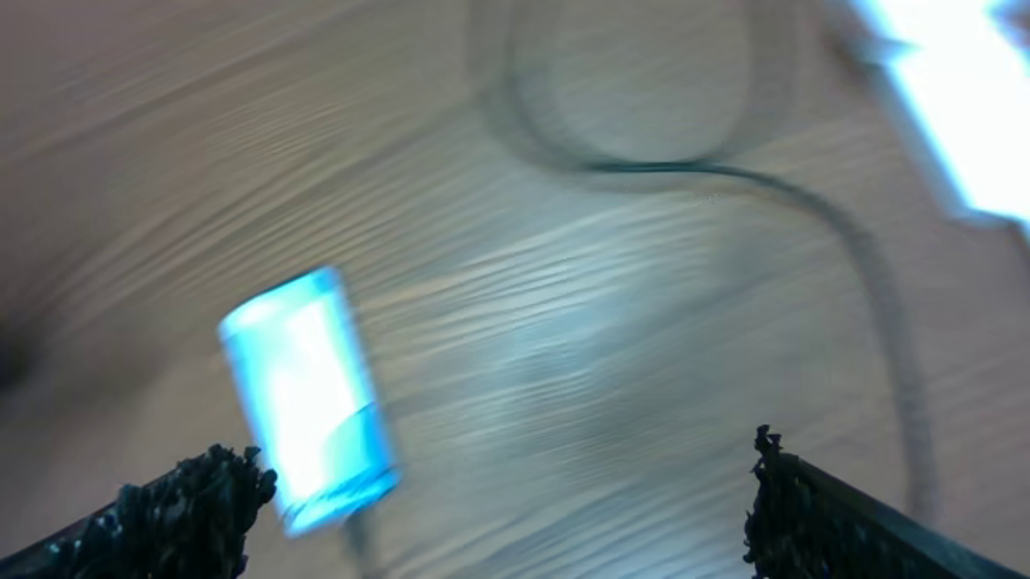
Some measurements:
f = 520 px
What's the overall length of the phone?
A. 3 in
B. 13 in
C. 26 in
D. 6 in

D. 6 in

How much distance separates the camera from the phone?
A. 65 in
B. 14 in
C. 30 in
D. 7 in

B. 14 in

